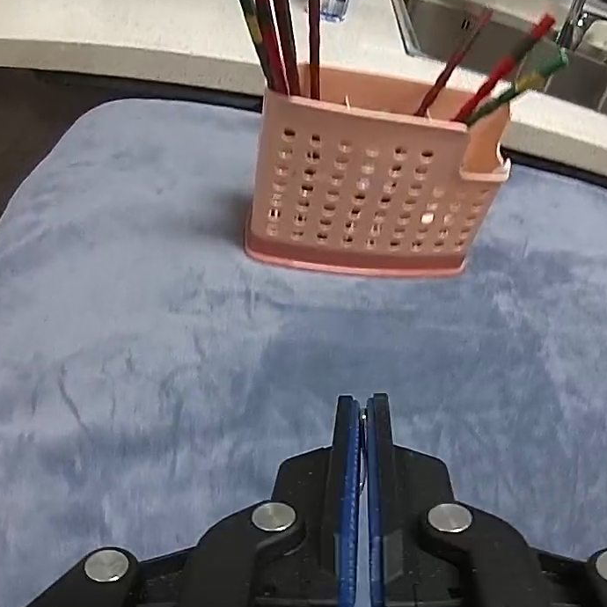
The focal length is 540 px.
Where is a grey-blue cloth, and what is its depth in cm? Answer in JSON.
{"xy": [124, 379], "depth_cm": 31.1}
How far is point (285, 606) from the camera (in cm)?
6.8
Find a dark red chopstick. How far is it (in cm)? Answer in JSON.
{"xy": [539, 29], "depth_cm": 30.1}
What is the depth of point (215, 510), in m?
0.269
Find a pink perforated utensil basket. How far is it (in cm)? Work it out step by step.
Position in the image: (359, 184)
Edges: (257, 160), (496, 193)
Size in pixels = √((496 - 257)² + (193 - 160)²) = 241 px
Real size ≈ 18.0 cm
Depth = focal length · real size / size in pixels = 540 · 18.0 / 241 = 40.3 cm
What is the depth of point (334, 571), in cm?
7.4
